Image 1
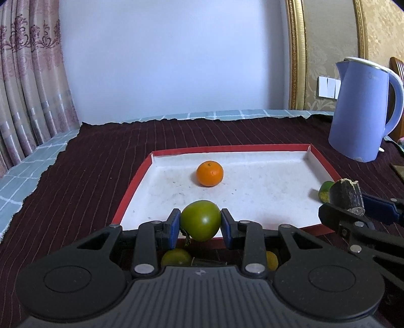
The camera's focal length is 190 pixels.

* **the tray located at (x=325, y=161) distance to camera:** 28 cm
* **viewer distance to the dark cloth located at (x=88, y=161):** 41 cm
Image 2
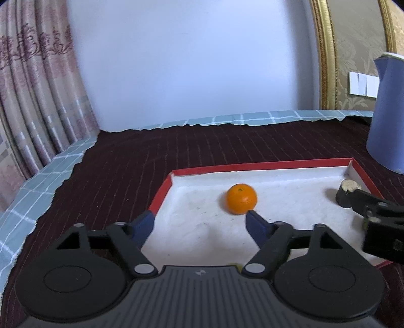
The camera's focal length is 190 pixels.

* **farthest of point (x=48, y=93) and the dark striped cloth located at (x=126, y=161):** point (x=48, y=93)
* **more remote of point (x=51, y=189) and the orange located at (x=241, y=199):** point (x=51, y=189)
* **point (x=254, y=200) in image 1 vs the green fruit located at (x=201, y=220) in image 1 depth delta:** 13 cm
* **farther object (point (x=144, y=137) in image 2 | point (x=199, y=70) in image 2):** point (x=199, y=70) in image 2
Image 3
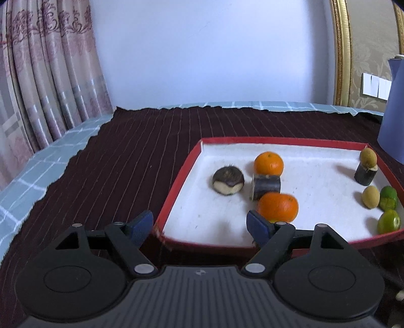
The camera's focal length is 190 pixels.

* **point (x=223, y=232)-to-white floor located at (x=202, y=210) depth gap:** 3 cm
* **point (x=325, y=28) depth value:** 49 cm
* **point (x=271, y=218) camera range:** 17 cm
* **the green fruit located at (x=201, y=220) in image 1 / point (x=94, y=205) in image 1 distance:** 23 cm
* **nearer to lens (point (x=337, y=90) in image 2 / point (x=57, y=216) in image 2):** point (x=57, y=216) in image 2
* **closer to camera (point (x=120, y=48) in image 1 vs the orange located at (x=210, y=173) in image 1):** the orange located at (x=210, y=173) in image 1
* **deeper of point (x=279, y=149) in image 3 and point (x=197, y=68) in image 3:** point (x=197, y=68) in image 3
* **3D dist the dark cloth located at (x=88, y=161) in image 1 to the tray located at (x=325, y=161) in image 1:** 51 cm
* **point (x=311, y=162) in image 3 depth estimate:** 27 cm
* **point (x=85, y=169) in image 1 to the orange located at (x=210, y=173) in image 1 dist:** 30 cm
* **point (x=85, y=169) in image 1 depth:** 38 cm
